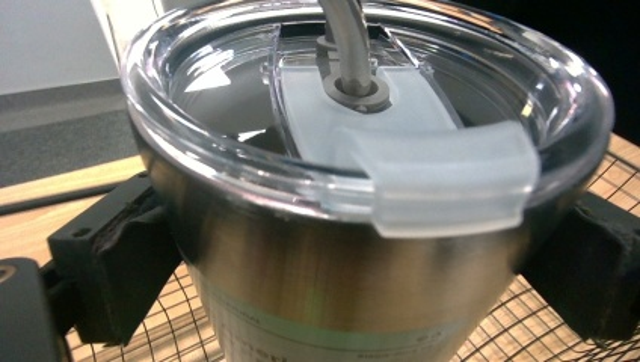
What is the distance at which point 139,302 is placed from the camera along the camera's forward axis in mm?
71

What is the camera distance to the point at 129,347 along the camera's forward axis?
0.184 m

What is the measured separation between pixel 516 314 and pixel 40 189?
1.217ft

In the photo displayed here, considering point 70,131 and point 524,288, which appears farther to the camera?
point 70,131

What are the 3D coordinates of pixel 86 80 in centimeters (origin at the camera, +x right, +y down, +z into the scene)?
(-98.3, -42.4, 136.8)

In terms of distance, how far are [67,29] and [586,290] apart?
64.83 inches

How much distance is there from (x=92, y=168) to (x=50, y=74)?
1.390m

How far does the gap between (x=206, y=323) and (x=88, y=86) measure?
161.3 cm

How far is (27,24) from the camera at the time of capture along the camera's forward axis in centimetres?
115.7

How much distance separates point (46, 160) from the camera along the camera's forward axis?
43.14 inches

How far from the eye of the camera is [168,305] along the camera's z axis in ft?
0.660

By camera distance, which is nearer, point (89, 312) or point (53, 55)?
point (89, 312)

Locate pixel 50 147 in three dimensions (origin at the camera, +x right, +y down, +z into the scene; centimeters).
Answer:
(-94.8, -12.1, 114.2)

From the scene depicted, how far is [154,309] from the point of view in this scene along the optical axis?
0.653 feet

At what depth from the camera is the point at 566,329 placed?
0.213 m

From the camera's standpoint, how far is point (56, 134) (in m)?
1.185

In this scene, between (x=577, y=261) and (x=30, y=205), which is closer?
(x=577, y=261)

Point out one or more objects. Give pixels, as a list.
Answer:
- steel tumbler (355,278)
